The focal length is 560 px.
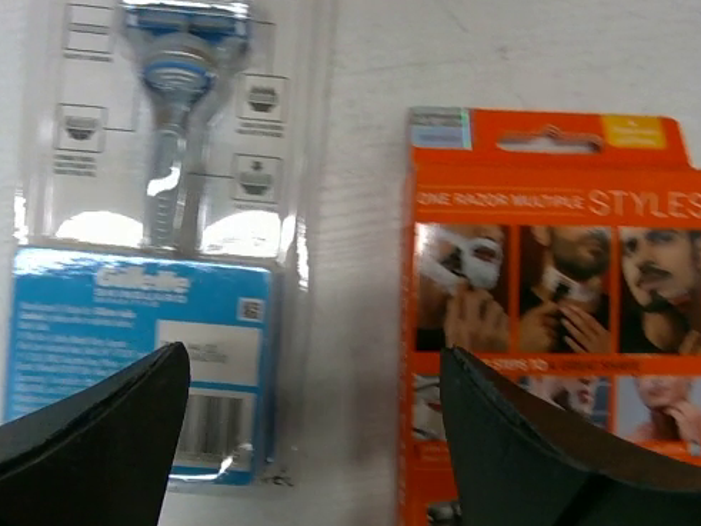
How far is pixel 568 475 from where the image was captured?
0.224 ft

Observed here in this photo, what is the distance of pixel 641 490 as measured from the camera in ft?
0.17

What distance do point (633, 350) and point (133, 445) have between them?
0.15 metres

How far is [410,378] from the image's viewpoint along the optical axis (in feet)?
0.57

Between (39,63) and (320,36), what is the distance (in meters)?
0.10

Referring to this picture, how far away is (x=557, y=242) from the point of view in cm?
17.9

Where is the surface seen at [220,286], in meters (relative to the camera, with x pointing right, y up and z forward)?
(-0.040, -0.007, 0.171)

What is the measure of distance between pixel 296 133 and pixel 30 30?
0.10 meters

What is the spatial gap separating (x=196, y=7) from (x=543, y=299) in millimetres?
151

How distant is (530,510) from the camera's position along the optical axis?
8.0 centimetres

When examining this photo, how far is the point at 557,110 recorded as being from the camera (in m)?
0.20

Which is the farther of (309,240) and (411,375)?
(309,240)

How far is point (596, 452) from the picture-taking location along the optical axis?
0.08 meters

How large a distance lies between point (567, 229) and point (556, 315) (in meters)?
0.03

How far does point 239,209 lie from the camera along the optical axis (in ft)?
0.64

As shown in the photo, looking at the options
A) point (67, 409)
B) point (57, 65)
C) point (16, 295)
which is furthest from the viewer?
point (57, 65)

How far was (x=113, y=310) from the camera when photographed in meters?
0.17

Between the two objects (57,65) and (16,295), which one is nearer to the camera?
(16,295)

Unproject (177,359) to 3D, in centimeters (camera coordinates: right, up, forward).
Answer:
(-4.3, -2.4, 13.7)

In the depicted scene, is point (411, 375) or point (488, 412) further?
point (411, 375)

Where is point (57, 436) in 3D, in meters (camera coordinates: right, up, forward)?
(-0.045, -0.026, 0.082)

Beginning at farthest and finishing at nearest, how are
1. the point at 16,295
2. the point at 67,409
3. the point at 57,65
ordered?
the point at 57,65 → the point at 16,295 → the point at 67,409

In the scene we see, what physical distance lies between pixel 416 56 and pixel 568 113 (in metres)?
0.06
